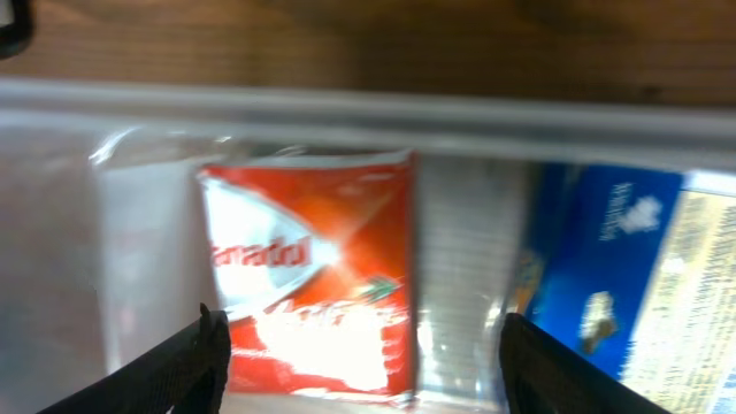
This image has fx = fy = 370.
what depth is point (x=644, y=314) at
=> About 11.2 cm.
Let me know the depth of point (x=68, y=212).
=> About 17.5 cm.
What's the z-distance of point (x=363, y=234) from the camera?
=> About 11.5 cm.
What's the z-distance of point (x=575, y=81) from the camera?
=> About 12.9 cm.
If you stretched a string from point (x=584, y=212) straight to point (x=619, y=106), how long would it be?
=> About 4.8 cm.
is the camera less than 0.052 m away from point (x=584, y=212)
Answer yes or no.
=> No.
